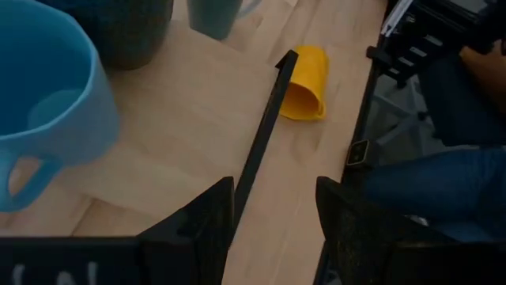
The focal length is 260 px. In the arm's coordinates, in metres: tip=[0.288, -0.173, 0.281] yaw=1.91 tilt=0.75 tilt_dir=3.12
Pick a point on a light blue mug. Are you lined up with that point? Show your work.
Light blue mug: at (47, 103)
Spot straight below the gripper: (200, 223)
Offset right in the picture ≈ -0.148 m
Offset up in the picture ≈ 0.082 m
Picture right, in the arm's axes = (cos(yaw), sin(yaw)) = (cos(1.91), sin(1.91)) = (-0.333, 0.943)
Picture up, in the arm's axes = (-sin(yaw), cos(yaw)) = (-0.943, -0.333)
Move = offset right × picture right + offset up × picture up = -0.148 × (-0.333, 0.943) + 0.082 × (-0.943, -0.333) = (-0.028, -0.167) m
New position = tip + move = (0.288, -0.173) + (-0.028, -0.167) = (0.260, -0.340) m
Length of the move = √((-0.028)² + (-0.167)²) = 0.169 m
Lined up (within 0.02 m)? 0.169 ≥ 0.02, so no
